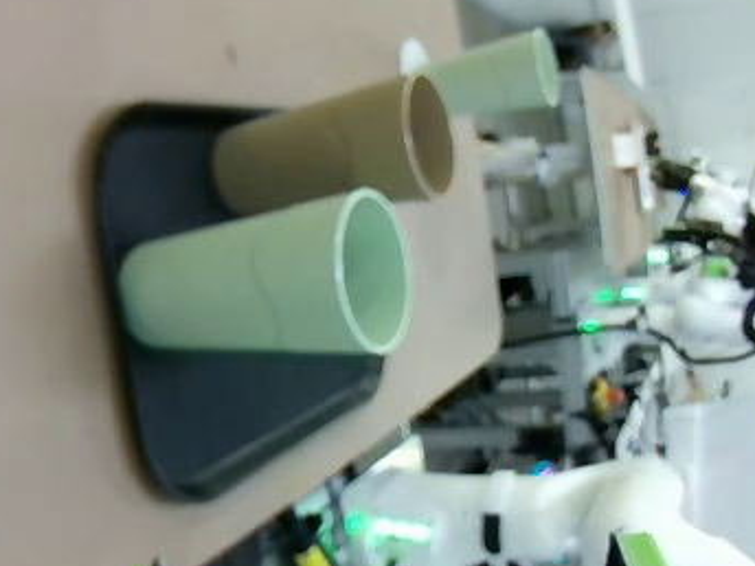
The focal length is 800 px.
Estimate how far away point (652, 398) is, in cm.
269.8
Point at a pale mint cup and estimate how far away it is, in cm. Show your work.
Position in the image: (508, 73)
Edge pixels: (485, 45), (498, 110)
Span in pixels = sqrt((498 - 485)^2 + (110 - 45)^2) = 66 px
Actual span: about 7.3 cm
Depth = focal length * actual span / span in pixels = 800 * 7.3 / 66 = 88.5 cm
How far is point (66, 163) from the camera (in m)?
0.448
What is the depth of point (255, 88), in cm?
62.8
